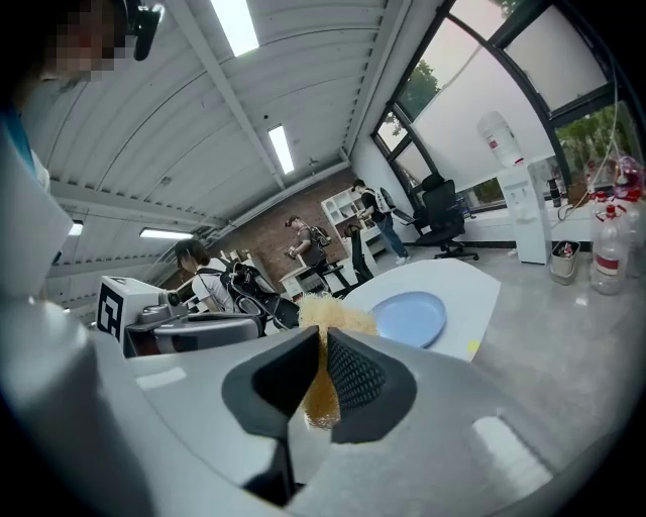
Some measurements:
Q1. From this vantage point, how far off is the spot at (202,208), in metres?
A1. 2.556 metres.

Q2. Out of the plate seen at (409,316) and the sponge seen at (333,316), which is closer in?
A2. The sponge.

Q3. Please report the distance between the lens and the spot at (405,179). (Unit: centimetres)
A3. 258.0 centimetres.

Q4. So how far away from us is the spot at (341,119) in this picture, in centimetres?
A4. 214.2 centimetres.

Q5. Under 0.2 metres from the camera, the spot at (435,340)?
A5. No.

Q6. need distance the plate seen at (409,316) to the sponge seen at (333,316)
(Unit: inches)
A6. 15.2 inches.

